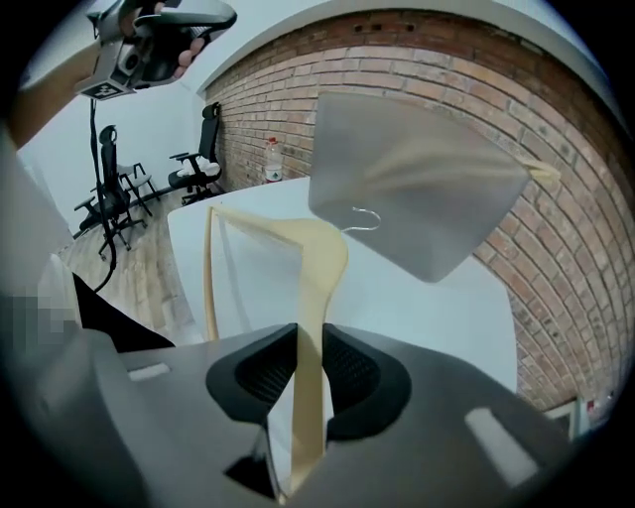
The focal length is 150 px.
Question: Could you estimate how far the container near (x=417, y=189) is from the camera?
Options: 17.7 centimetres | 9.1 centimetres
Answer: 17.7 centimetres

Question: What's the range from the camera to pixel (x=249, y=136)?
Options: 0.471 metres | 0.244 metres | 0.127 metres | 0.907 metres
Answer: 0.907 metres

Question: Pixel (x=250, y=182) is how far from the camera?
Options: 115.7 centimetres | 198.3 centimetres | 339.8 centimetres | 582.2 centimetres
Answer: 115.7 centimetres

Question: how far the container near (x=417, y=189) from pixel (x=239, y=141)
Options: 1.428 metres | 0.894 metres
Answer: 1.428 metres

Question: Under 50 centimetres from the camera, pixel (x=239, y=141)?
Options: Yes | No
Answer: No

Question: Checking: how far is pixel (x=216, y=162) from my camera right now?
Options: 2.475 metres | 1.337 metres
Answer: 1.337 metres

